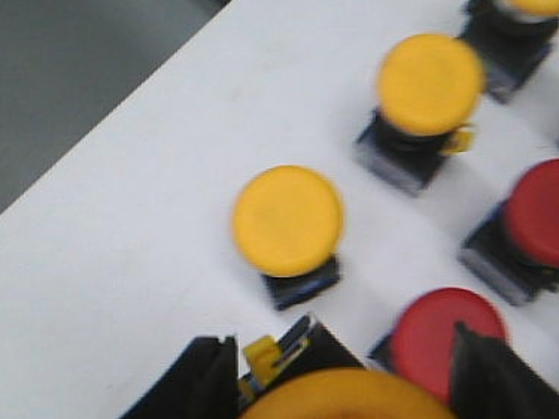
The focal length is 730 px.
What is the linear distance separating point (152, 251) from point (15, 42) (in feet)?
3.345

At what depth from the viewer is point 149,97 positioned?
0.341m

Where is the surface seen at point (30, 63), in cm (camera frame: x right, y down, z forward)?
(-39.5, -23.3, 121.7)

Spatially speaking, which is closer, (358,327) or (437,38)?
(437,38)

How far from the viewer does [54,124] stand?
1.187 metres

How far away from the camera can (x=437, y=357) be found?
0.228 meters

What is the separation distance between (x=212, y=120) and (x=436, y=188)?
4.16 inches

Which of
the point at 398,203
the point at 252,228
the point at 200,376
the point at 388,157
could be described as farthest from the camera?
the point at 398,203

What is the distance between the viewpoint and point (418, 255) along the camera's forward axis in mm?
314

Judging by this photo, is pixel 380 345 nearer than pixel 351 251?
Yes

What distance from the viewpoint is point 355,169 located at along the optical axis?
1.071 feet

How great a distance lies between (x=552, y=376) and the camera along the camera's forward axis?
0.296 meters

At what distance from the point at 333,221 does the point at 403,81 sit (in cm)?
5.7

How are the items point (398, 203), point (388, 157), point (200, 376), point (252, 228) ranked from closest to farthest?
point (200, 376) < point (252, 228) < point (388, 157) < point (398, 203)

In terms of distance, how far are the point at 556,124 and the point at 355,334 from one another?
13.4cm

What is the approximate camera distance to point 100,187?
1.082 feet

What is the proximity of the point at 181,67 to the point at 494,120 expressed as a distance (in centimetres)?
14.6

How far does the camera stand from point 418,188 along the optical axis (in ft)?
1.004

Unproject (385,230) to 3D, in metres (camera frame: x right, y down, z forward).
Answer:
(0.046, 0.009, 0.318)

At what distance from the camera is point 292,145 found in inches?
13.03

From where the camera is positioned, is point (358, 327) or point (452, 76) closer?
point (452, 76)

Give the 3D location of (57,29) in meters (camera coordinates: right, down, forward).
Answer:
(-0.357, -0.292, 1.230)

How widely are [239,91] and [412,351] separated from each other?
0.525ft
